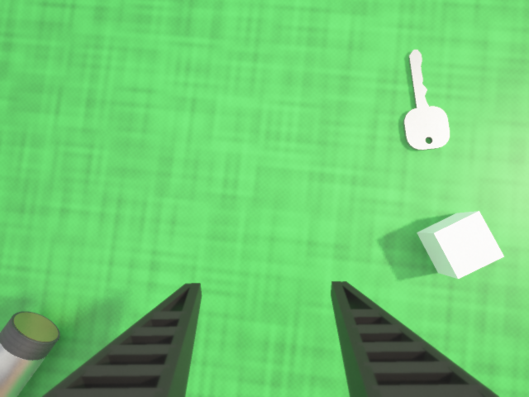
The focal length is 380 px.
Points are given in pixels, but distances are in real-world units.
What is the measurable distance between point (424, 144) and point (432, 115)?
1.7 centimetres

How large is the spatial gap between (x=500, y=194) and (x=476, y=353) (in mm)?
85

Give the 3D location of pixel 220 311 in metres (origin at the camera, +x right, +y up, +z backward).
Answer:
(-0.024, -0.062, -0.209)

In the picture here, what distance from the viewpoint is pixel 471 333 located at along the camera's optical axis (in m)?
0.20

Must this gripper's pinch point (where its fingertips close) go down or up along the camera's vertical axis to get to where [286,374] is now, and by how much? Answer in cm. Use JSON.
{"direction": "down", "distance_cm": 6.8}

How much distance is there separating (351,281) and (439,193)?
0.223 ft

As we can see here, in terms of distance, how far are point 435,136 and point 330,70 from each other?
0.07m

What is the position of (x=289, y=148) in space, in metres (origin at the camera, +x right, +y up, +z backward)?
(0.014, 0.028, -0.214)

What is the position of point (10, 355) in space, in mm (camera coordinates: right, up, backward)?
(-125, -77, -188)

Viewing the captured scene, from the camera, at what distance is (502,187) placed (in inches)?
8.10

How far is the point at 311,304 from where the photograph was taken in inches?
8.13

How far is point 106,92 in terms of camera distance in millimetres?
222

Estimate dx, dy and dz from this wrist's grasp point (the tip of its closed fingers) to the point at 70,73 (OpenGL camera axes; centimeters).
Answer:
(-11.5, 10.0, -11.4)

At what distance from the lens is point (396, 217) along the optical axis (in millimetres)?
208

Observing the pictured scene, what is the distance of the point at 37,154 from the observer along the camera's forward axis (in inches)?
8.73

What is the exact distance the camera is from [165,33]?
0.22 meters

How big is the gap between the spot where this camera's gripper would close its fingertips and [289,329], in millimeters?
106

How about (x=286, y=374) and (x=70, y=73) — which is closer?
(x=286, y=374)

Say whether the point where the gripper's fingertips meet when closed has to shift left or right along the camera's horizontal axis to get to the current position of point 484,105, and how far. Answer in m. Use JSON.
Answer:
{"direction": "right", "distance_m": 0.121}

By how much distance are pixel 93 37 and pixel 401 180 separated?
19.7cm

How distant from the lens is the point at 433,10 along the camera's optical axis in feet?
0.71

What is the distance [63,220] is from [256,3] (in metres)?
0.17

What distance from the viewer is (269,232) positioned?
0.692ft
